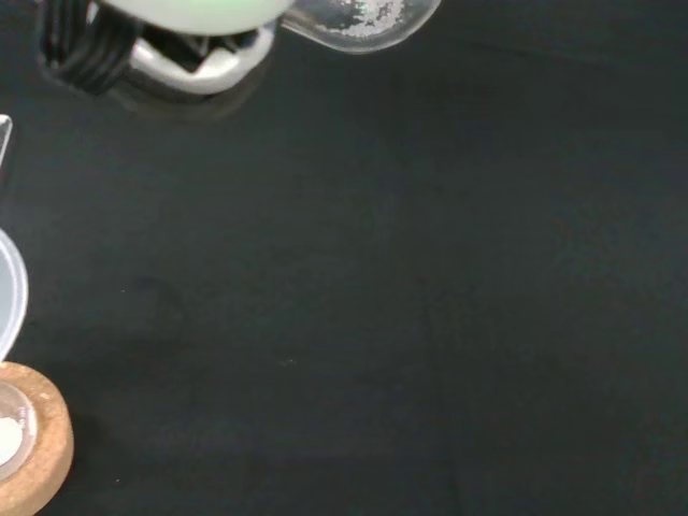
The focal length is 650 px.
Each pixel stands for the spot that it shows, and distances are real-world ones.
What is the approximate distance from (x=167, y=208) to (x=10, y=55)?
179 millimetres

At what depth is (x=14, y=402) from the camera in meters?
0.317

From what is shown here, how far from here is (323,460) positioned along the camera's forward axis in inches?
15.01

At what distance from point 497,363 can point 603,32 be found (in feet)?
1.450

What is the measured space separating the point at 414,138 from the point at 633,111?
0.800 feet

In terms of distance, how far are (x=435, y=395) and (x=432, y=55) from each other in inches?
13.36

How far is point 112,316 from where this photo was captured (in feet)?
1.310

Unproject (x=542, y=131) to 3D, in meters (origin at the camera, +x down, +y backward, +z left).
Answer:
(-0.115, -0.593, -0.175)

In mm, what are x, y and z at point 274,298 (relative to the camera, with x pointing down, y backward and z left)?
(26, -432, 48)

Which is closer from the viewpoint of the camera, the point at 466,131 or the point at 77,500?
the point at 77,500

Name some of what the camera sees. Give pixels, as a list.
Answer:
- weighing funnel (359, 16)

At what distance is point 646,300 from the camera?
51.2cm

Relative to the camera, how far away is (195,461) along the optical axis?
364 millimetres

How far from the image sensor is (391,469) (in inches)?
15.29

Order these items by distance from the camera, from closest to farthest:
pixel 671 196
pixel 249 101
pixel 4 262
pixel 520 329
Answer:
pixel 4 262 < pixel 520 329 < pixel 249 101 < pixel 671 196

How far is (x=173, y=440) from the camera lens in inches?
14.48

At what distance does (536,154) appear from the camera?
22.62 inches

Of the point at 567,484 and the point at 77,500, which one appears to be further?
the point at 567,484
